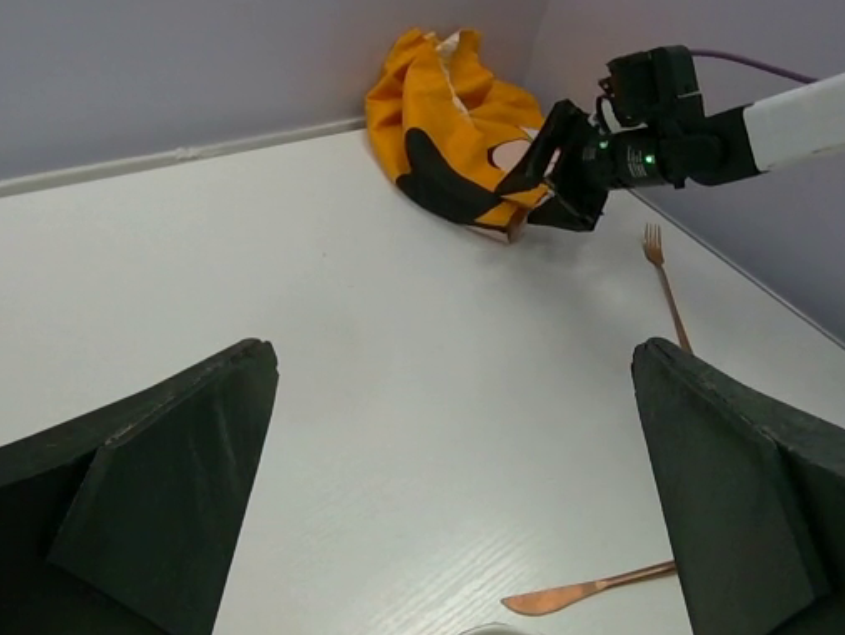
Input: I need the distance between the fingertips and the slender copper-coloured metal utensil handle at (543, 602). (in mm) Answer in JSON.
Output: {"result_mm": 363}
